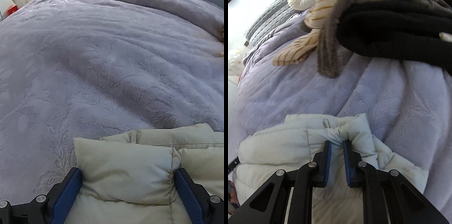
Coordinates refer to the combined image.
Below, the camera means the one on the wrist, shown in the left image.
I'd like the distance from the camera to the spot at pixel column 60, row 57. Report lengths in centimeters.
21.5 cm
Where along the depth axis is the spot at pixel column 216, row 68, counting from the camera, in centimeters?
23.4 cm
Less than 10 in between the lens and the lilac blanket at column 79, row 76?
yep
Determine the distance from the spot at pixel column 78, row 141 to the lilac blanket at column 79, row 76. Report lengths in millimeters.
107 mm
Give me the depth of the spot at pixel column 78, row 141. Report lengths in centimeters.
12.2 cm
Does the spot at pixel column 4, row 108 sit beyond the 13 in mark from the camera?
nope
